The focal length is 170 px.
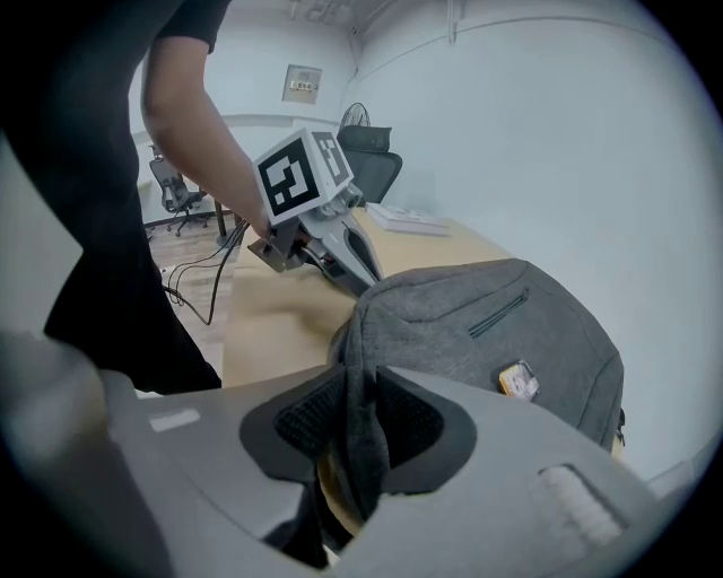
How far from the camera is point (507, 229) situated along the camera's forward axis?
61.5 cm

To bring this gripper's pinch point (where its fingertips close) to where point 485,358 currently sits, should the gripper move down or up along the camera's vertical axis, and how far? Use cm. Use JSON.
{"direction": "down", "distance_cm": 2.2}

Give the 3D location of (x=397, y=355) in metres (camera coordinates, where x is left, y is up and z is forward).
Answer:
(-0.030, -0.058, 0.133)

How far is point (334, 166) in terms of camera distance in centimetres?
13.8

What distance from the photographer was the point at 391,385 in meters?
0.086

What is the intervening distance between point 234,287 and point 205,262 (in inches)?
62.55

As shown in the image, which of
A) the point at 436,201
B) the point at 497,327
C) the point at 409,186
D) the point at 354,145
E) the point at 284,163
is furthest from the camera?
the point at 409,186

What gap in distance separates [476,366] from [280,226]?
22.5 cm

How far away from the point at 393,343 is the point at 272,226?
0.485 ft

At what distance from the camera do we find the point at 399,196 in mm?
1250

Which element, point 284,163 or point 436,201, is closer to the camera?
point 284,163

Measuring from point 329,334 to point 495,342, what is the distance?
7.24 inches

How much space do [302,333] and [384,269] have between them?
0.184m

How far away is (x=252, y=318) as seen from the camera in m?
0.177

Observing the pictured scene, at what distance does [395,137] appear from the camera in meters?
1.117

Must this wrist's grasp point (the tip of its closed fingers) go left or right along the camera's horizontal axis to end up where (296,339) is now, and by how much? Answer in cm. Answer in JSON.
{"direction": "left", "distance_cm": 6.1}

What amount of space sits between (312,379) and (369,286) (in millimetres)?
119

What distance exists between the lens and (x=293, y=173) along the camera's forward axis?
11.5 cm

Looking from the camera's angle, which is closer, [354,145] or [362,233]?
[362,233]

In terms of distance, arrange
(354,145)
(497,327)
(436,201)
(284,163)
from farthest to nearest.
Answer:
(436,201) → (354,145) → (497,327) → (284,163)

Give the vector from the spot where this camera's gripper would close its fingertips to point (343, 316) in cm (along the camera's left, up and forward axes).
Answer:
(1.4, 1.5, 9.6)

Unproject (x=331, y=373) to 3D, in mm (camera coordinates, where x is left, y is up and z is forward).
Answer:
(18, -53, 96)

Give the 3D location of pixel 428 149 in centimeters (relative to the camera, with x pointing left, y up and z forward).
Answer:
(-43.8, 87.9, 89.2)

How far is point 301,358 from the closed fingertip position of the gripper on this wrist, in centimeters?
7.1

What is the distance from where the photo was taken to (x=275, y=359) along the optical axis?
146 mm

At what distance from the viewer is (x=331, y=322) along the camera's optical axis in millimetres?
193
